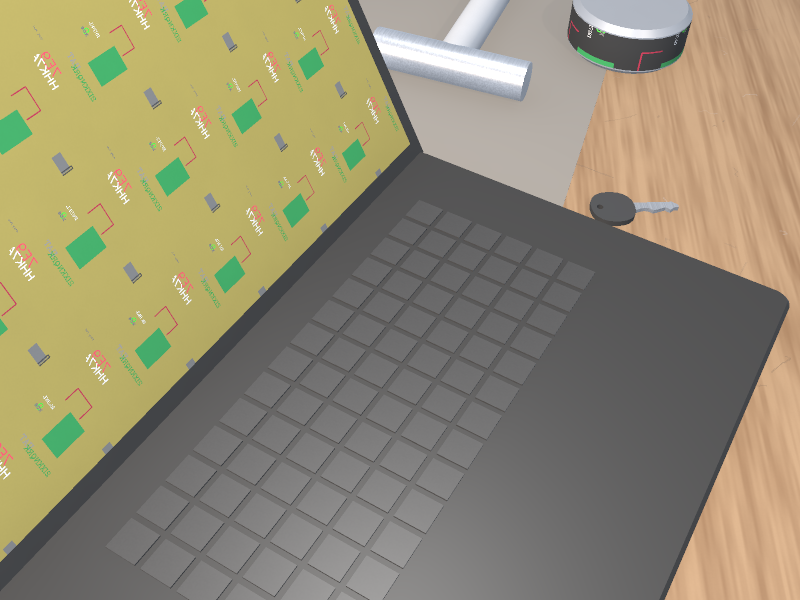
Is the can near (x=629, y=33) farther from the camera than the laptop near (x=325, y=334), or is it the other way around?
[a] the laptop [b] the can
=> b
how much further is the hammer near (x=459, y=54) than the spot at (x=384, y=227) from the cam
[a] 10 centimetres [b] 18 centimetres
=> a
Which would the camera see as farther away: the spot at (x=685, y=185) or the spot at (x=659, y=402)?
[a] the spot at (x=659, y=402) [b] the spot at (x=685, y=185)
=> b
